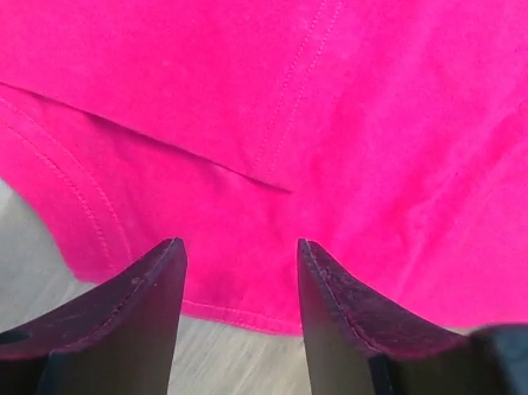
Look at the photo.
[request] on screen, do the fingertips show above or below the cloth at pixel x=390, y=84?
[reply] below
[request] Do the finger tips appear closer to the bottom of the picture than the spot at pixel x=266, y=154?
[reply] yes
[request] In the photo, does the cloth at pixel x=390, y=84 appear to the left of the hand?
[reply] no
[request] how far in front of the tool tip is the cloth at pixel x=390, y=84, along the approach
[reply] 3.6 inches
